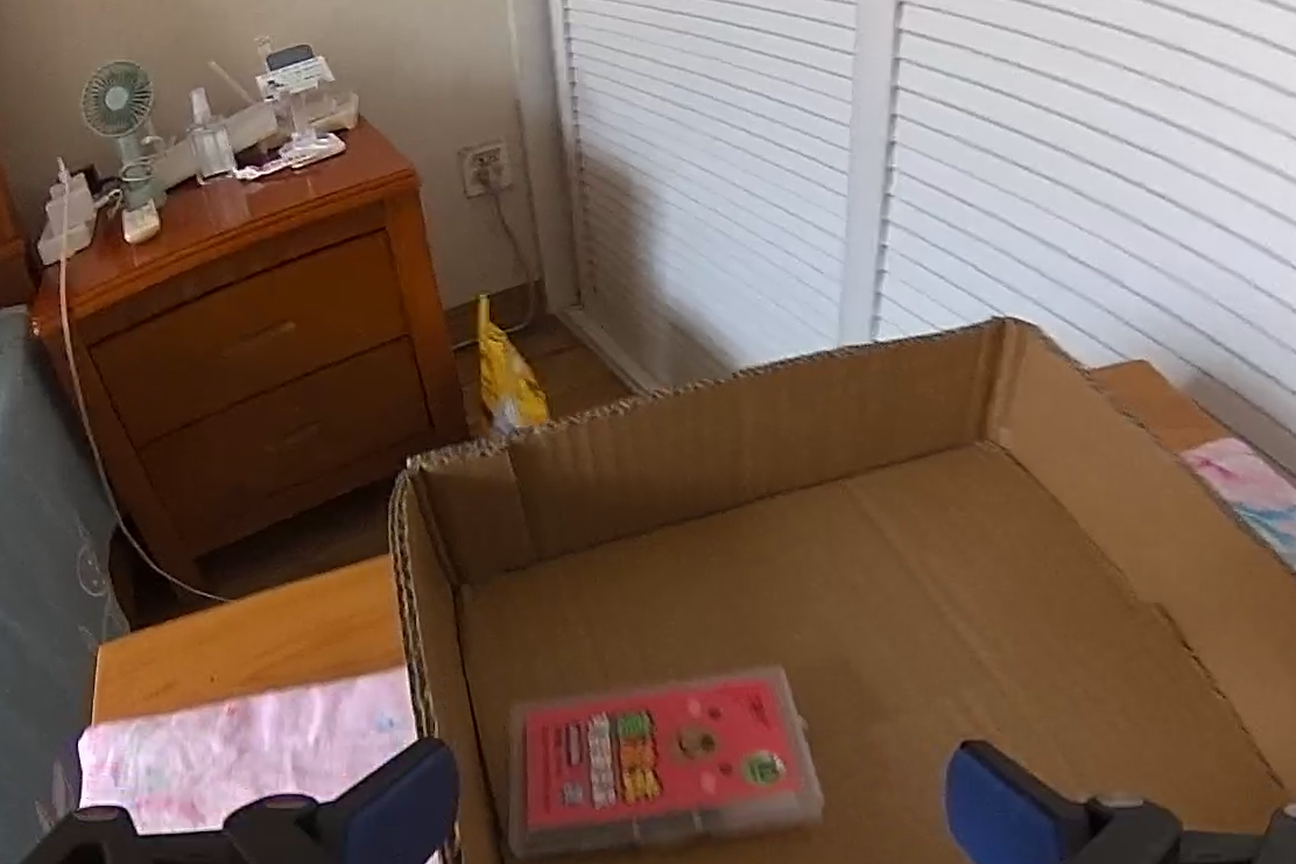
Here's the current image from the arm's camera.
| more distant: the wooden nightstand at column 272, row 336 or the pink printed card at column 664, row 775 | the wooden nightstand |
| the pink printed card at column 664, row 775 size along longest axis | 8.8 cm |
